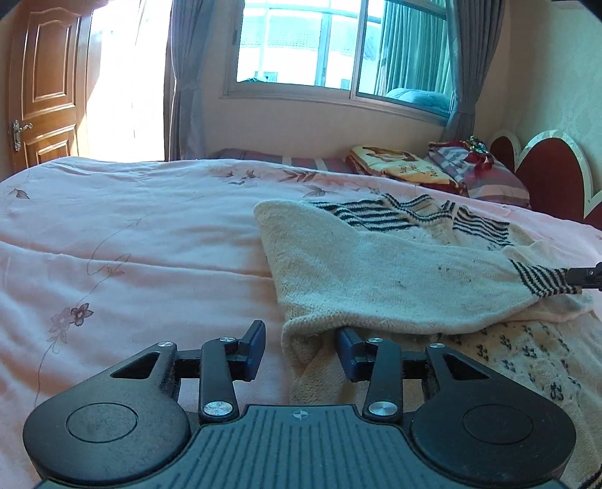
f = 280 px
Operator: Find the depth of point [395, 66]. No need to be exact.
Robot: Point [395, 66] sits about 99 inches away.
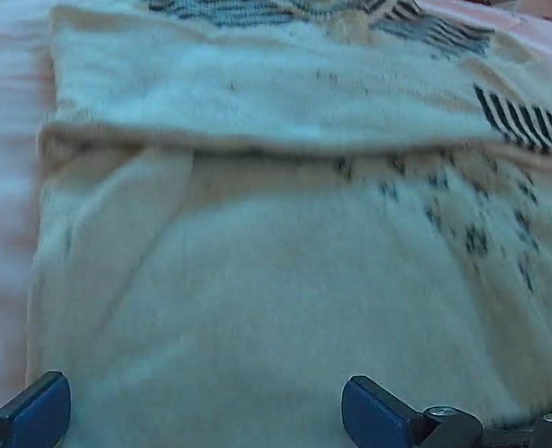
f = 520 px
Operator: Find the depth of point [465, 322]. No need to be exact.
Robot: Point [465, 322] sits about 8 inches away.
